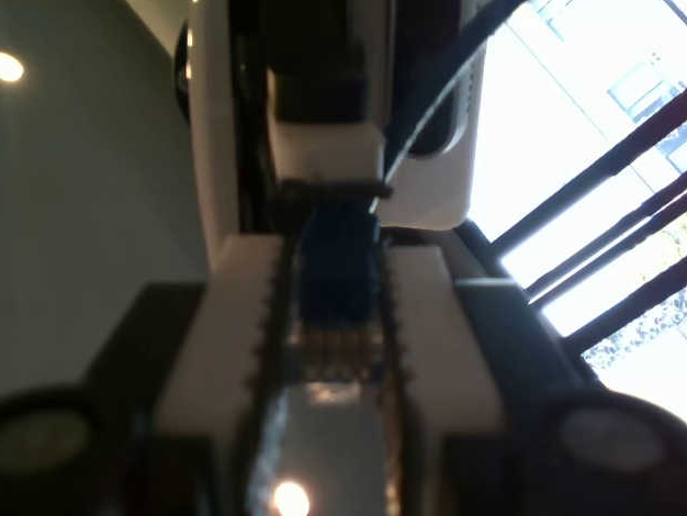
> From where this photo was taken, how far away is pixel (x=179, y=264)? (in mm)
roughly 2964 mm
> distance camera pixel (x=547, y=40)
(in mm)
roughly 3190 mm
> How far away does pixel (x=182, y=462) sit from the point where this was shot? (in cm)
roughly 7.1 cm
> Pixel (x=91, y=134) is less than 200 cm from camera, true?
no
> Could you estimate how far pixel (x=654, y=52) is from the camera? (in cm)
roughly 301.3 cm
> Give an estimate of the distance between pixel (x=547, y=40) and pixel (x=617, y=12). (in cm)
roughly 31.7 cm
